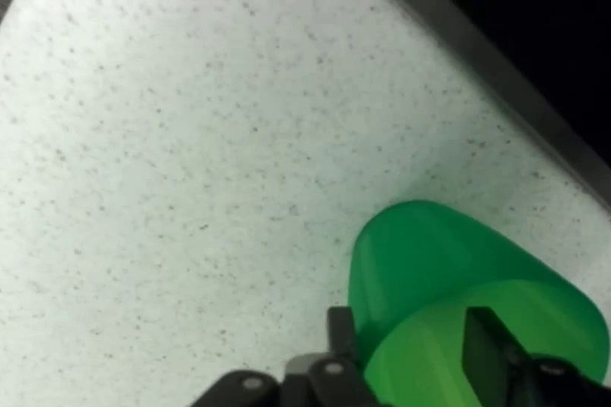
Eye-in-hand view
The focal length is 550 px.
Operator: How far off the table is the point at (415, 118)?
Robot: It's 0 mm up.
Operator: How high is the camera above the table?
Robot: It's 195 mm up.
